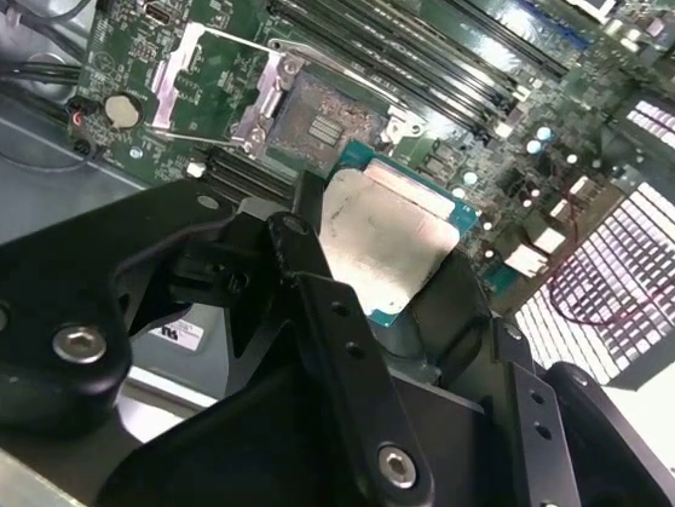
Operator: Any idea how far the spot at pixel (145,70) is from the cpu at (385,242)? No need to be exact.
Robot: around 21 cm
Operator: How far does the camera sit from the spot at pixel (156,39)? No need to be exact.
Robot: around 27 cm
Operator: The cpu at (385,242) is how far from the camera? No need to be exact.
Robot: around 15 cm
